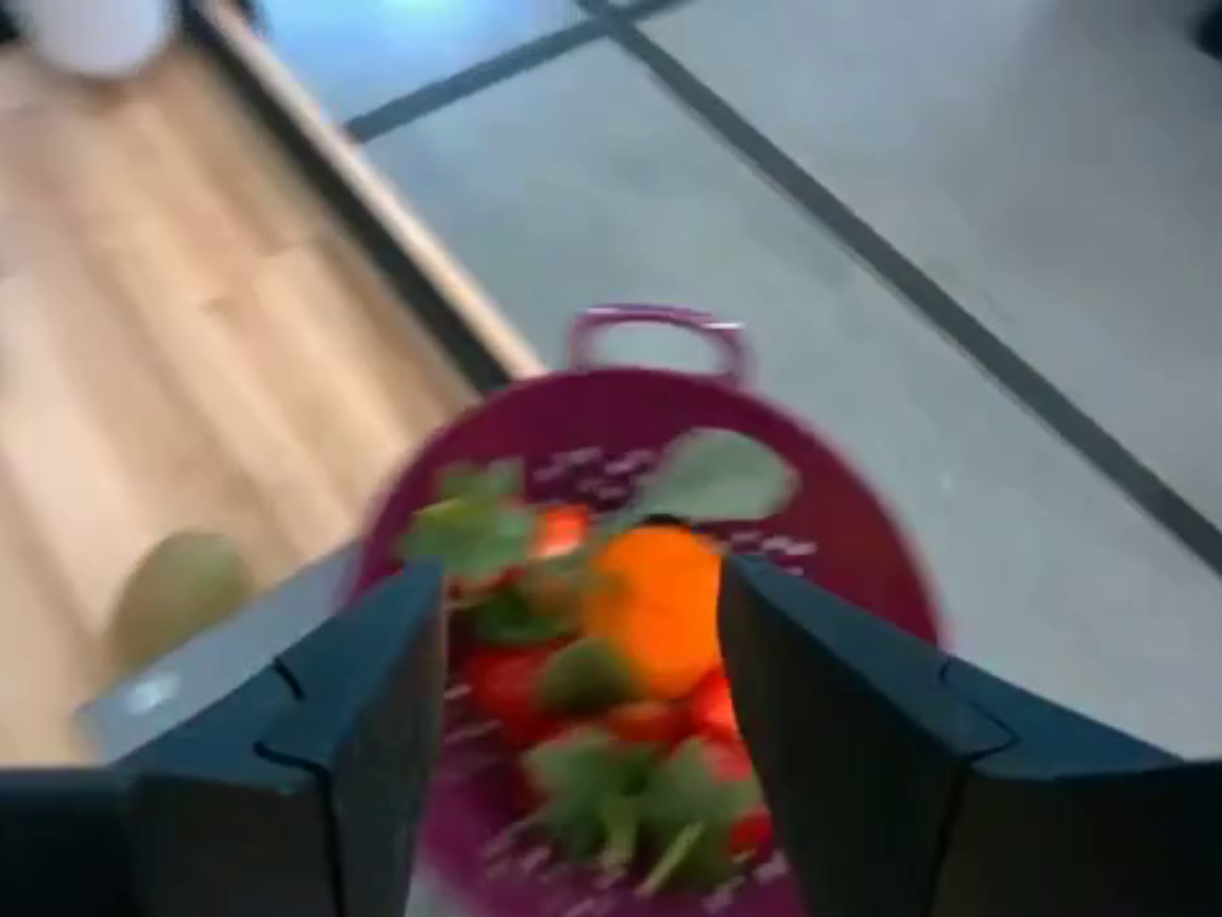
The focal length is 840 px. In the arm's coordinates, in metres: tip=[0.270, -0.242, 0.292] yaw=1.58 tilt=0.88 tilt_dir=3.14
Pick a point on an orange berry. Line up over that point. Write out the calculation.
Orange berry: pixel (661, 597)
Spot straight below the gripper: (556, 765)
Error right in the picture ≈ 0.026 m
Error up in the picture ≈ 0.037 m
Picture right, in the arm's axes = (cos(yaw), sin(yaw)) = (cos(1.58), sin(1.58)) = (-0.009, 1.000)
Picture up, in the arm's axes = (-sin(yaw), cos(yaw)) = (-1.000, -0.009)
Move = error right × picture right + error up × picture up = 0.026 × (-0.009, 1.000) + 0.037 × (-1.000, -0.009) = (-0.037, 0.026) m
Target = tip + move = (0.270, -0.242) + (-0.037, 0.026) = (0.233, -0.216) m
Distance to move = √((-0.037)² + 0.026²) = 0.045 m
Already lined up (within 0.02 m)? 0.045 ≥ 0.02, so no
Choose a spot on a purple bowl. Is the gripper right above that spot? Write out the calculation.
Purple bowl: pixel (835, 550)
Spot straight below the gripper: (556, 765)
Error right in the picture ≈ 0.081 m
Error up in the picture ≈ 0.057 m
Picture right, in the arm's axes = (cos(yaw), sin(yaw)) = (cos(1.58), sin(1.58)) = (-0.009, 1.000)
Picture up, in the arm's axes = (-sin(yaw), cos(yaw)) = (-1.000, -0.009)
Move = error right × picture right + error up × picture up = 0.081 × (-0.009, 1.000) + 0.057 × (-1.000, -0.009) = (-0.058, 0.080) m
Target = tip + move = (0.270, -0.242) + (-0.058, 0.080) = (0.212, -0.162) m
Distance to move = √((-0.058)² + 0.080²) = 0.099 m
Lined up (within 0.02 m)? 0.099 ≥ 0.02, so no
